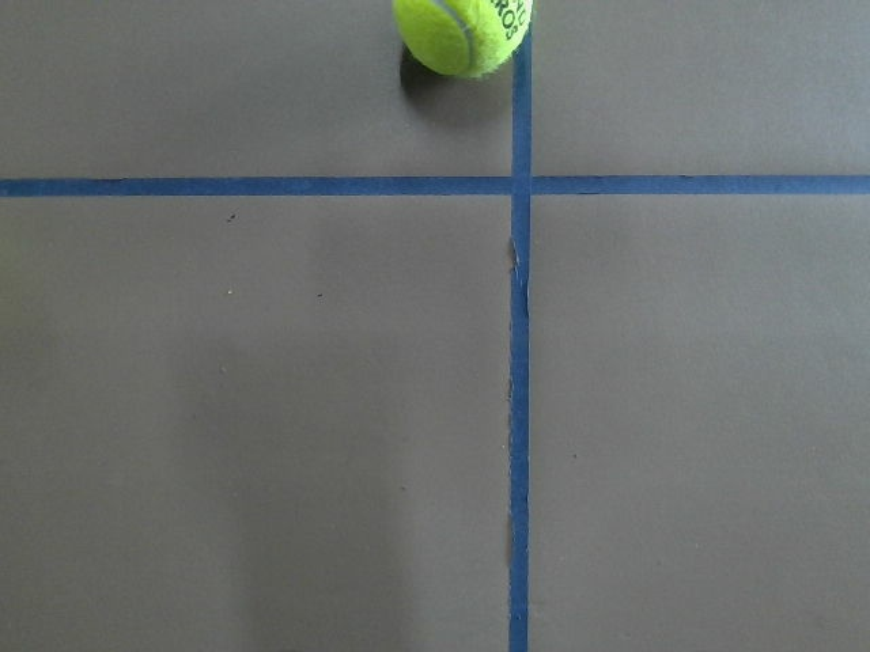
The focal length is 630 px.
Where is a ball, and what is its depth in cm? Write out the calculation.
Location: (462, 34)
Edge pixels: (401, 39), (522, 39)
Size in the image = 522 - 401 = 121 px
Actual size ≈ 5.9 cm
Distance from the camera = focal length × actual size / size in the image = 630 × 5.9 / 121 = 30.7 cm
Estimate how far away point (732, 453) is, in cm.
33.9
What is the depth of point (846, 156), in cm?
33.8
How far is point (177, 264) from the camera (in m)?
0.350
